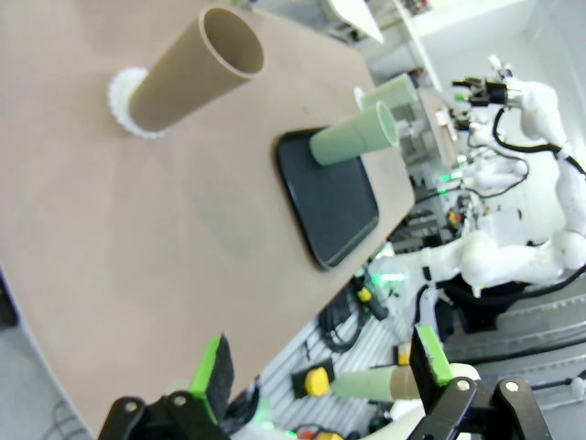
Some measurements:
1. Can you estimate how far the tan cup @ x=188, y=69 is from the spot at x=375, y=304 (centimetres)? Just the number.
86.8
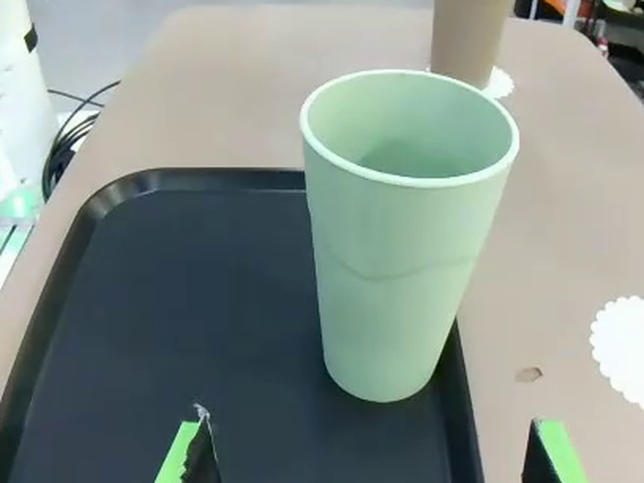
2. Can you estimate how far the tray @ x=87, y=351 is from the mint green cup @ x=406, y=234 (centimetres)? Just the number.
22.5
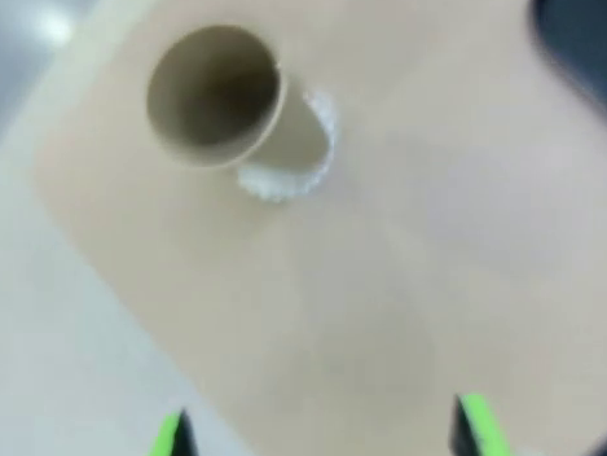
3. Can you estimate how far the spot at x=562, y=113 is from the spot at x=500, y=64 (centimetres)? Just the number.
6.0
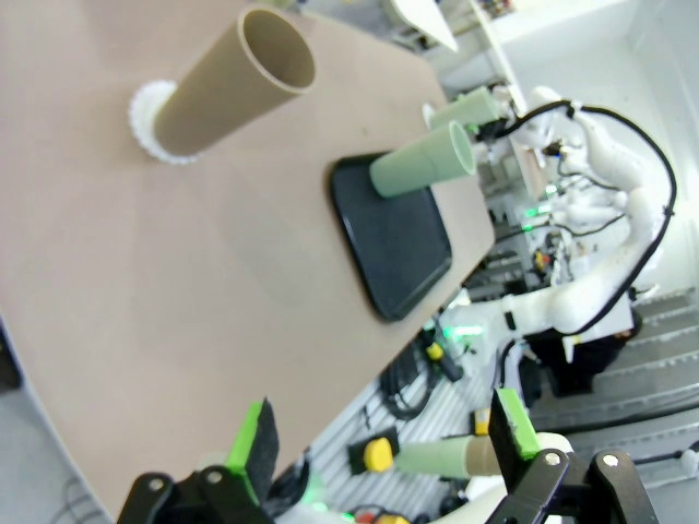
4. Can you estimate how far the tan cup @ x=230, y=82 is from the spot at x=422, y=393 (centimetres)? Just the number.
81.8
